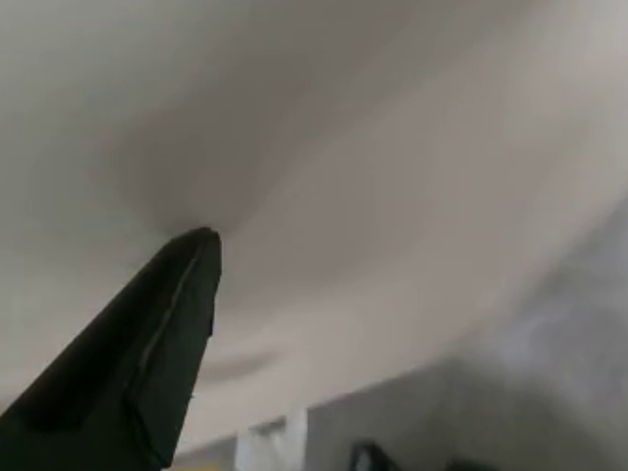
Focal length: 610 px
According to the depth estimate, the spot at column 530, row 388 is 65 cm from the camera.
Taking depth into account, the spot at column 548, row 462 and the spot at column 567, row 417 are 6 cm apart.
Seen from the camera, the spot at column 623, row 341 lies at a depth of 60 cm.
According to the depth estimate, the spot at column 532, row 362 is 65 cm from the camera.
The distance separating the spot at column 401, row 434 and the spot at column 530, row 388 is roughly 17 cm.
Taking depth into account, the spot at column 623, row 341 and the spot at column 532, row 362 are 10 cm apart.
